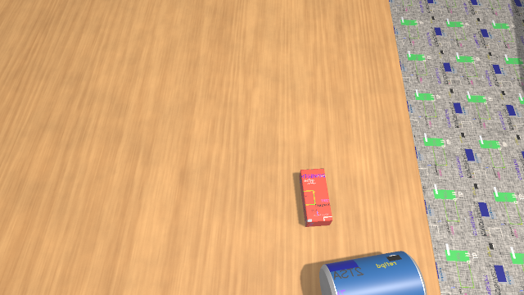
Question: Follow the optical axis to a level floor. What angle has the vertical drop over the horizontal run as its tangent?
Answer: about 62 degrees

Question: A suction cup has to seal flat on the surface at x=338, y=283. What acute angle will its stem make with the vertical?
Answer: about 13 degrees

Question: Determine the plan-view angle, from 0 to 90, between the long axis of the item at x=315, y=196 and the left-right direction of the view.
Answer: about 86 degrees

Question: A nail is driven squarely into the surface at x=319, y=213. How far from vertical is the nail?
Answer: about 0 degrees

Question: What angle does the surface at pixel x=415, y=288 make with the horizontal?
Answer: about 17 degrees

